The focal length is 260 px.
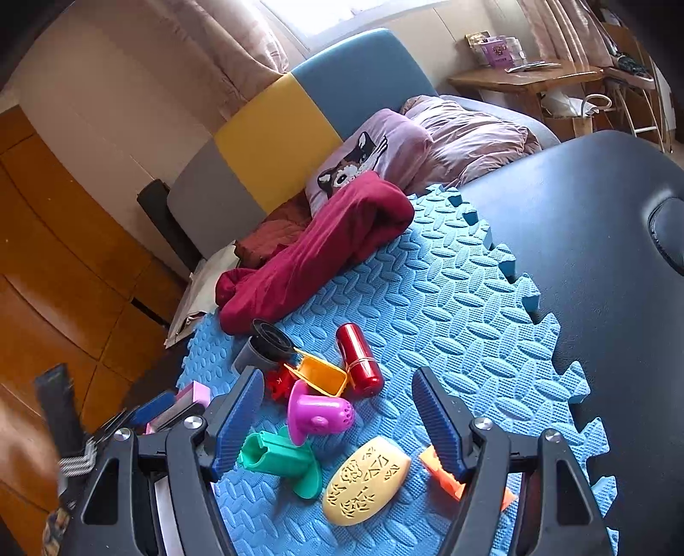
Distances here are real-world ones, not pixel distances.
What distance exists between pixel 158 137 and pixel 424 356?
1.407 meters

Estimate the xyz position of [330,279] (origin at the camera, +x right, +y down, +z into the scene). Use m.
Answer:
(-0.008, -0.024, 0.331)

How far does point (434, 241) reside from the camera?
278 millimetres

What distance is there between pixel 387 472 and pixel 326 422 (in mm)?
62

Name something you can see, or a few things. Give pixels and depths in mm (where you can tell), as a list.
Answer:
- orange scoop (323, 374): 230 mm
- red cylinder (359, 362): 208 mm
- black table (599, 223)
- wooden cabinet (56, 274)
- blue foam mat (449, 308): 219 mm

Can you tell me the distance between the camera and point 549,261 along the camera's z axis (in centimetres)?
18.0

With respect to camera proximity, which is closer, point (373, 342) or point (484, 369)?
point (484, 369)

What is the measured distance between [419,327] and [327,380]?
0.094m

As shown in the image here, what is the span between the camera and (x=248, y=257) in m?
0.596

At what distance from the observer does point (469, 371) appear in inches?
6.89

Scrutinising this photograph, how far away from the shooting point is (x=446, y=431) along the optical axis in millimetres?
74

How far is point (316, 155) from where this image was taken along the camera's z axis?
2.571 ft

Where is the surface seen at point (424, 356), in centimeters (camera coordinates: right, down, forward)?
(7.3, 4.8, 20.7)

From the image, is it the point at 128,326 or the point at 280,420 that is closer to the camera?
the point at 280,420

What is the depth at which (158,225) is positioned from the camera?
102.8 cm

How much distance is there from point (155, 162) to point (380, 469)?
4.816 feet

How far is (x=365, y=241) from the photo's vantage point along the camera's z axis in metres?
0.299

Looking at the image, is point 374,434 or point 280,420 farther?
point 280,420
